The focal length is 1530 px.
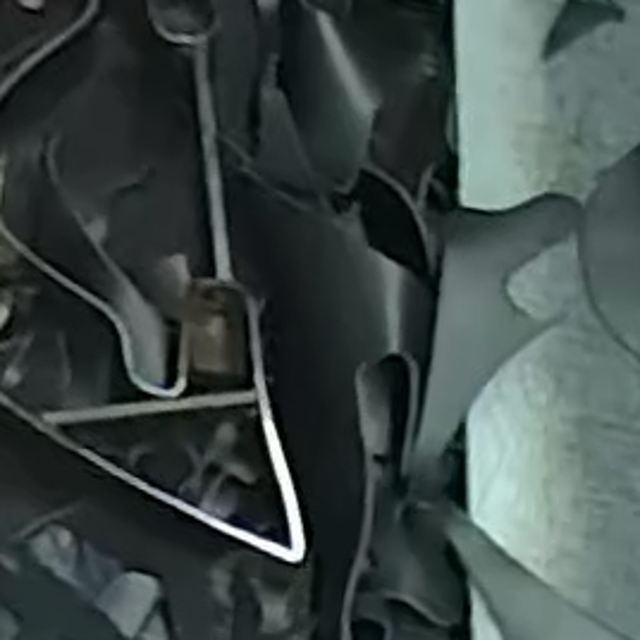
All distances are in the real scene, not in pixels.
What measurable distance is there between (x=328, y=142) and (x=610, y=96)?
9.5 centimetres

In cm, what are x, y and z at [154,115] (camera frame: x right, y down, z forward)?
(-5.6, -6.9, 53.2)

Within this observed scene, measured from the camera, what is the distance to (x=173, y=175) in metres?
0.520

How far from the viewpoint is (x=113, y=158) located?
1.705ft

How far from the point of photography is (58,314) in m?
0.498

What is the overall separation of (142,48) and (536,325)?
169 mm

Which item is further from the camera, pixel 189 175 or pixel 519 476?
pixel 189 175

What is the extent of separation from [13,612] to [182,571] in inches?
1.97

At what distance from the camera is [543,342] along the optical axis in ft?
1.542

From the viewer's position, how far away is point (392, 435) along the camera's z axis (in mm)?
472

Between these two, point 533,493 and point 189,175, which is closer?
point 533,493

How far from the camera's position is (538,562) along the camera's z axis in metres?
0.441

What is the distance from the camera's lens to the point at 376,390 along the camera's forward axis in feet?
1.553

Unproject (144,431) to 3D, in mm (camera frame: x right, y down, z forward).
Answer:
(-53, 34, 469)

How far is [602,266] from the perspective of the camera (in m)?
0.483

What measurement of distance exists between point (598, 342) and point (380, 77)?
0.433 ft

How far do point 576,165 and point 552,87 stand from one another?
3.1cm

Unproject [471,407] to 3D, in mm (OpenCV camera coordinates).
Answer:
(46, 26, 465)

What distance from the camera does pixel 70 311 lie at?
496 millimetres

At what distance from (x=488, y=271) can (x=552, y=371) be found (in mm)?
39
